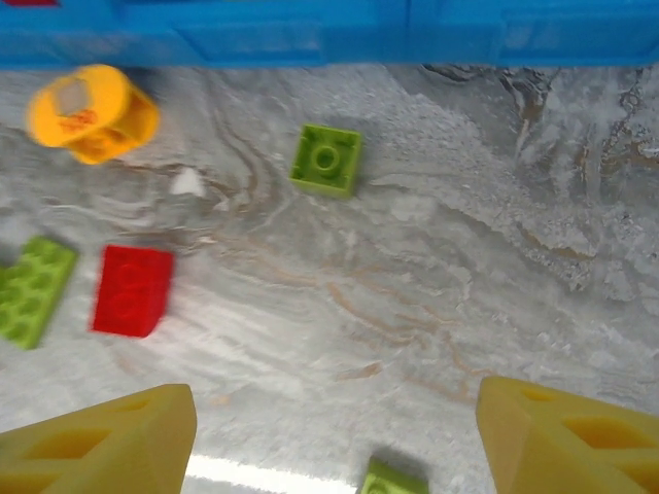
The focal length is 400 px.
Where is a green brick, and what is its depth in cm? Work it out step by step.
Pixel: (325, 165)
Edge pixels: (296, 154), (358, 167)
Apparent size = √((358 − 296)² + (167 − 154)²) = 63 px
Physical size ≈ 3.3 cm
Depth = focal length × physical size ÷ apparent size = 400 × 3.3 ÷ 63 = 21.0 cm
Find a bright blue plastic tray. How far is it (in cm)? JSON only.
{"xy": [125, 33], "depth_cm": 19.8}
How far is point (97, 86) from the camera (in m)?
0.222
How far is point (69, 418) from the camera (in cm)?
7.3
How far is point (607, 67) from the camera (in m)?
0.211
